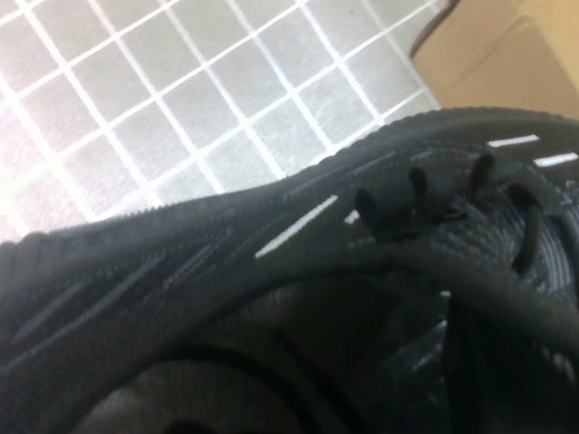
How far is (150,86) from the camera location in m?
0.38

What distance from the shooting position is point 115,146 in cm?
36.8

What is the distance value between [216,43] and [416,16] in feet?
0.47

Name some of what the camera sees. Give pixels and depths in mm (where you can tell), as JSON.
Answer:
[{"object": "box", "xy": [509, 52], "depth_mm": 291}, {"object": "shoe", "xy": [270, 272]}]

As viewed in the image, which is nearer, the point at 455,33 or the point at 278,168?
the point at 455,33

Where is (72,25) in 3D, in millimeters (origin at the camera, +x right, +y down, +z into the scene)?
(-147, -130, 375)

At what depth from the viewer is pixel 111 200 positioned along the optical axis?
36.3cm

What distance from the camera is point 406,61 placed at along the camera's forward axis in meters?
0.40

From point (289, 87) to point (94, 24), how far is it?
0.455ft

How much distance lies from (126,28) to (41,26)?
0.183 ft

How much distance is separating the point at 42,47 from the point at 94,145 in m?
0.07

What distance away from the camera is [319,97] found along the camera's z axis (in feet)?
1.26

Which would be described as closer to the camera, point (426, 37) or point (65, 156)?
point (65, 156)

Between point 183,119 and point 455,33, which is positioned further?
point 183,119

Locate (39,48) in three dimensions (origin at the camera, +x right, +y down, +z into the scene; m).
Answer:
(-0.167, -0.113, 0.371)

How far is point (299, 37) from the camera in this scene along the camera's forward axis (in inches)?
15.33

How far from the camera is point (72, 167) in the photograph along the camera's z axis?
36.4 centimetres

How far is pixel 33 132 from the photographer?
36.4 cm
